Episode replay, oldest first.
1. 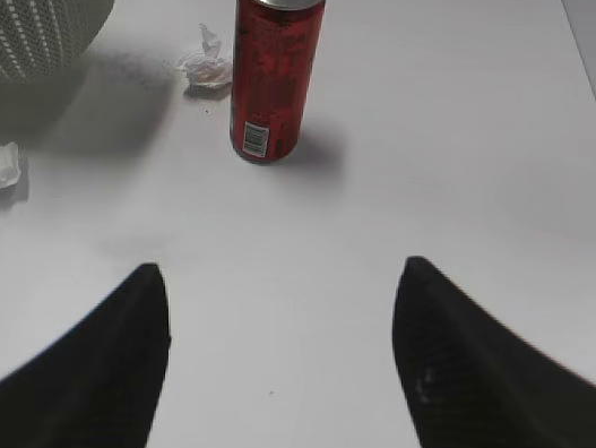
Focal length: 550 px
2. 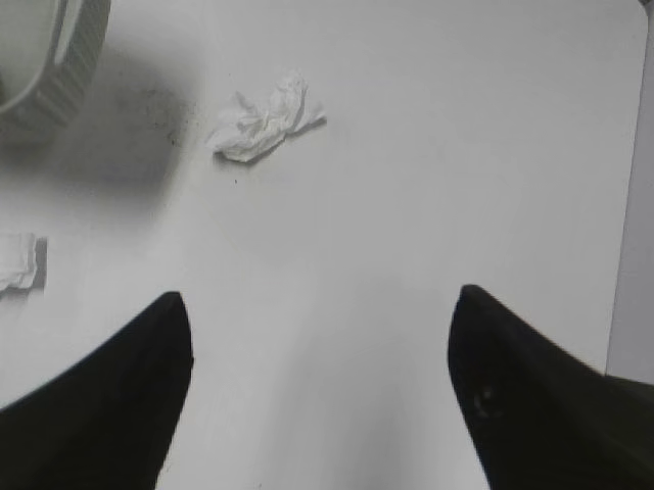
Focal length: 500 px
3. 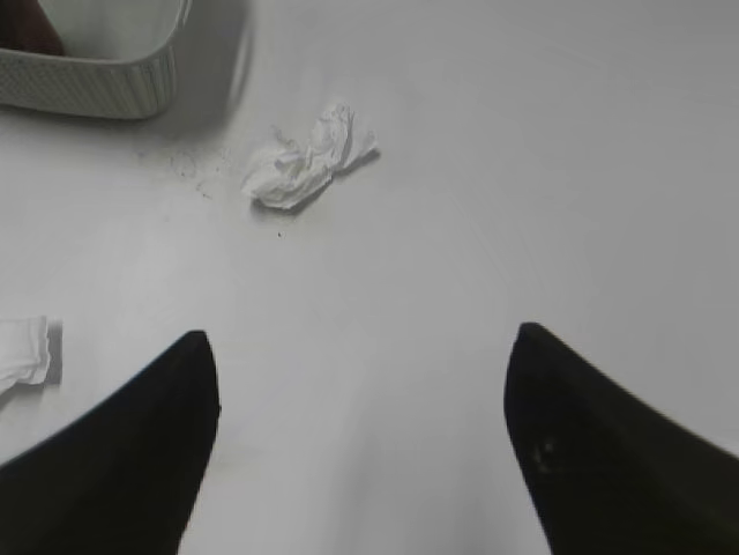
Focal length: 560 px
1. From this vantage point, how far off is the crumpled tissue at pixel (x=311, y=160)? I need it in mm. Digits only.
386
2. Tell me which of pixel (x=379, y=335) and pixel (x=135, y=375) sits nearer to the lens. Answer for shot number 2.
pixel (x=135, y=375)
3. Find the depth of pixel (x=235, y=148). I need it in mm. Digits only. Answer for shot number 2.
380
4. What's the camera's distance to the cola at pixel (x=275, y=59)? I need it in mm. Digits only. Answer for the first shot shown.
352
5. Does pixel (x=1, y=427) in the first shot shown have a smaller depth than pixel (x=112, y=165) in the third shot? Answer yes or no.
yes
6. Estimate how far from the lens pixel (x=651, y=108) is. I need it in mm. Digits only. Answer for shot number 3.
462
